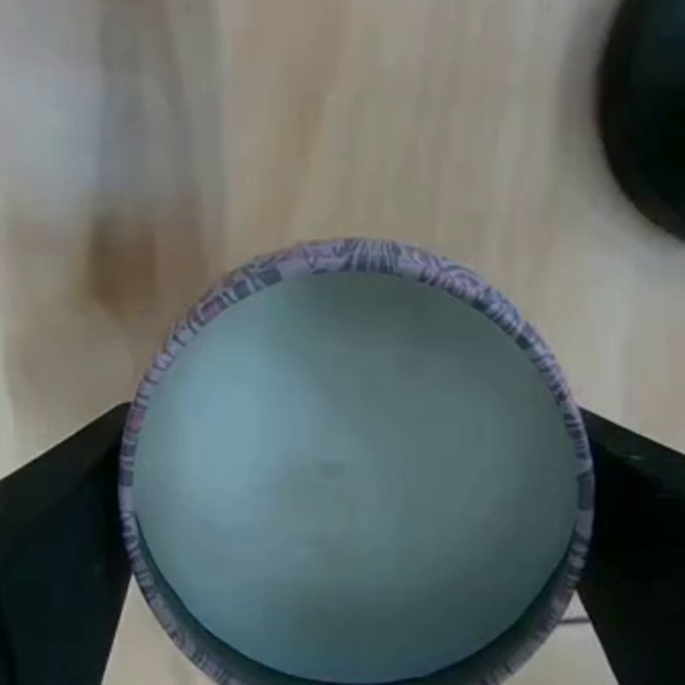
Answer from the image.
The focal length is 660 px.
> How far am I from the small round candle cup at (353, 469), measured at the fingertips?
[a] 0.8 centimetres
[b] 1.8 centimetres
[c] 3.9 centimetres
[b]
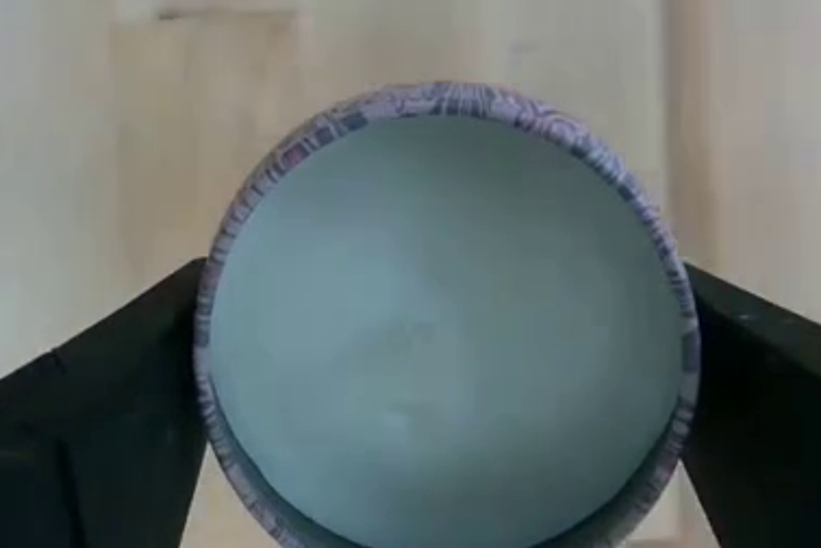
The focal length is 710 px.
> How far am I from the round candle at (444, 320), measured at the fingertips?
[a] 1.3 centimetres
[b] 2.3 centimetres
[b]
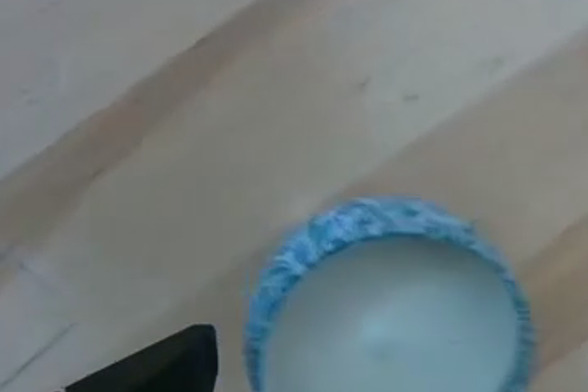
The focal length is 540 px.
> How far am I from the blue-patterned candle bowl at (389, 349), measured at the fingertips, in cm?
0.4 centimetres
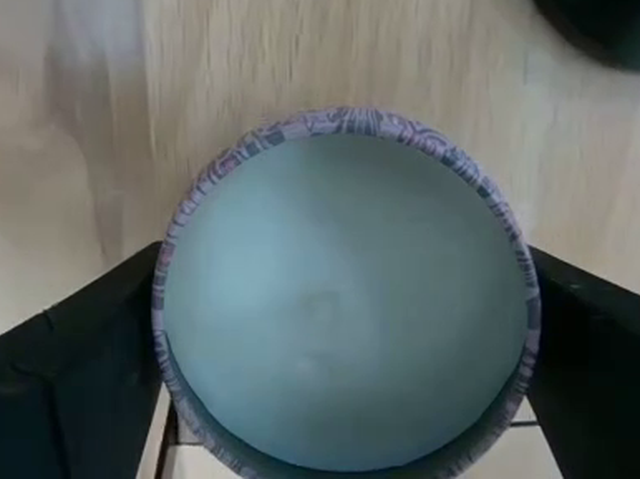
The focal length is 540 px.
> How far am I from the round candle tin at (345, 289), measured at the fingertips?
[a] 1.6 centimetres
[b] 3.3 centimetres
[a]
